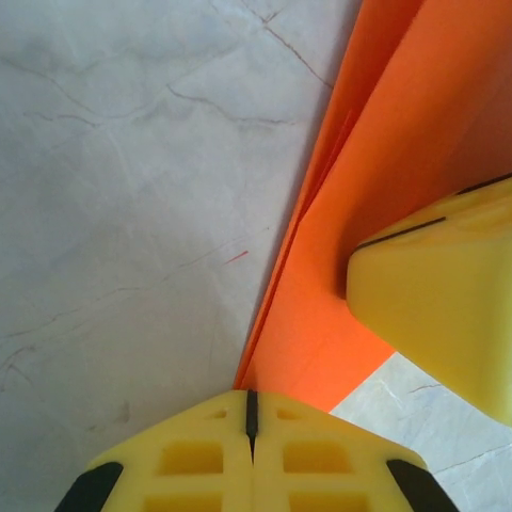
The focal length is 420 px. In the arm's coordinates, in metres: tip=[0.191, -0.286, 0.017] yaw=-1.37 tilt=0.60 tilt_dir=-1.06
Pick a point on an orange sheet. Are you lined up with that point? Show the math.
Orange sheet: pixel (454, 93)
Going straight down, the gripper lands at: (245, 409)
Error right in the picture ≈ 0.058 m
Error up in the picture ≈ 0.070 m
Picture right, in the arm's axes = (cos(yaw), sin(yaw)) = (cos(-1.37), sin(-1.37)) = (0.199, -0.980)
Picture up, in the arm's axes = (-sin(yaw), cos(yaw)) = (0.980, 0.199)
Move = error right × picture right + error up × picture up = 0.058 × (0.199, -0.980) + 0.070 × (0.980, 0.199) = (0.080, -0.043) m
Goal = tip + move = (0.191, -0.286) + (0.080, -0.043) = (0.271, -0.329) m
Length of the move = √(0.080² + (-0.043)²) = 0.091 m
Lined up (within 0.02 m)? 0.091 ≥ 0.02, so no
